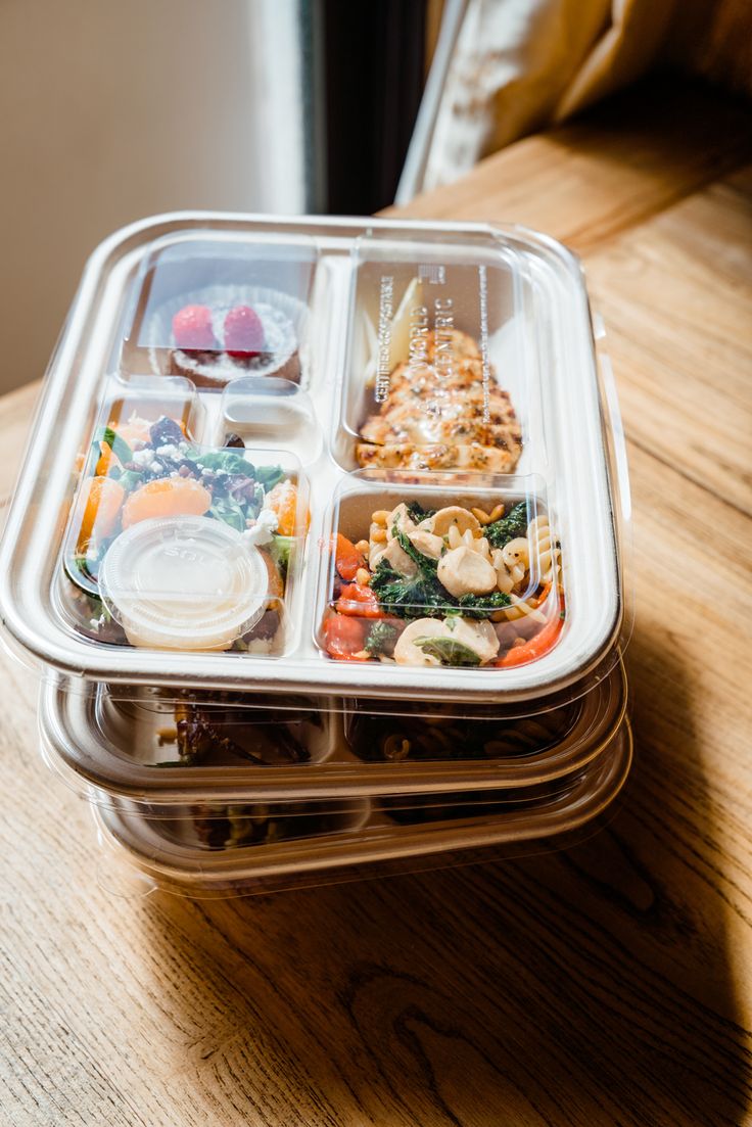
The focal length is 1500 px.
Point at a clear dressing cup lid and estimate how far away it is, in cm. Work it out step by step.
Location: (183, 583)
Edges: (99, 577), (266, 591)
Apparent span = √((266 - 99)² + (591 - 577)²) = 168 px
Physical span ≈ 6.4 cm
Depth = focal length × physical span / apparent span = 1500 × 6.4 / 168 = 57.1 cm
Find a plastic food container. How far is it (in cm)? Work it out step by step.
Location: (356, 840)
Edges: (107, 866), (612, 803)
Apparent span = √((612 - 107)² + (866 - 803)²) = 509 px
Physical span ≈ 20.3 cm
Depth = focal length × physical span / apparent span = 1500 × 20.3 / 509 = 59.8 cm
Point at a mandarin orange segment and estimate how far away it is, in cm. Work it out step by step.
Location: (166, 500)
Edges: (123, 509), (208, 491)
Apparent span = √((208 - 123)² + (509 - 491)²) = 87 px
Physical span ≈ 3.4 cm
Depth = focal length × physical span / apparent span = 1500 × 3.4 / 87 = 58.6 cm
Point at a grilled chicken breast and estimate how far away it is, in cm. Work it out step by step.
Location: (443, 416)
Edges: (361, 429), (512, 406)
Apparent span = √((512 - 361)² + (429 - 406)²) = 153 px
Physical span ≈ 6.6 cm
Depth = focal length × physical span / apparent span = 1500 × 6.6 / 153 = 64.7 cm
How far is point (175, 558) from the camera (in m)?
0.576
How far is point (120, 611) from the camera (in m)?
0.561
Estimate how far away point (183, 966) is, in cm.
59.3
